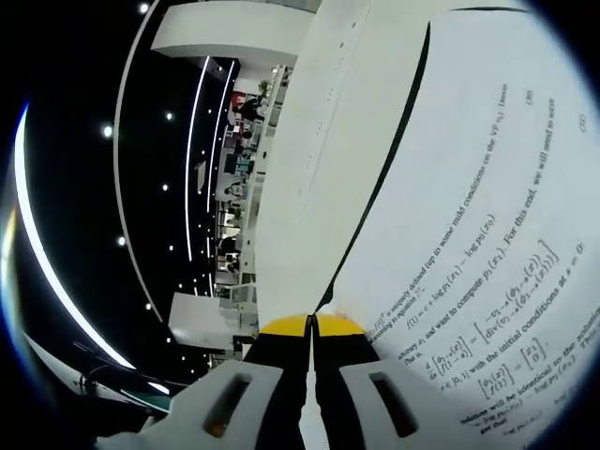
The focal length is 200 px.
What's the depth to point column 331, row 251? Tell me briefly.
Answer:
It's roughly 0.15 m from the lens.
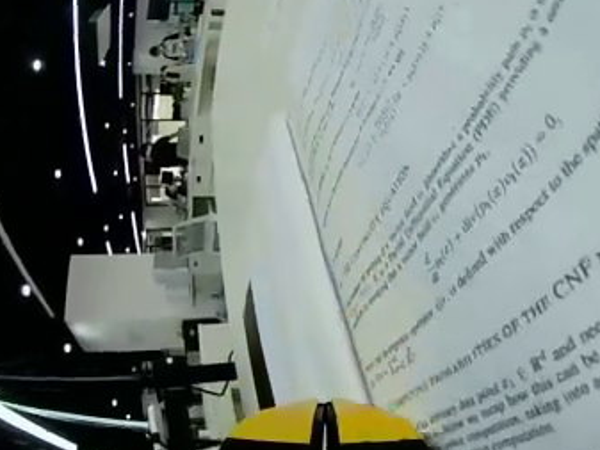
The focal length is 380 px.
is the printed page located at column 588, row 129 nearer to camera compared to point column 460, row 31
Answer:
Yes
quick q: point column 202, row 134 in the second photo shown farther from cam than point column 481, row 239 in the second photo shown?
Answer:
Yes
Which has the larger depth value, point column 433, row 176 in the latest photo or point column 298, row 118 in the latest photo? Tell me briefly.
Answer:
Point column 298, row 118 in the latest photo is deeper.
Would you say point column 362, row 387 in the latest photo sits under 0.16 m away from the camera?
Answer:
Yes
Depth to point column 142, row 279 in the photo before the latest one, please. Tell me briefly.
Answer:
About 2.55 m.
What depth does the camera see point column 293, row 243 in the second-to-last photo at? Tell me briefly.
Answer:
It's about 0.26 m away.
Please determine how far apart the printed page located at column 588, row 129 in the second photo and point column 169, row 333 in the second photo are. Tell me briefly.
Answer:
That's roughly 4.84 m.
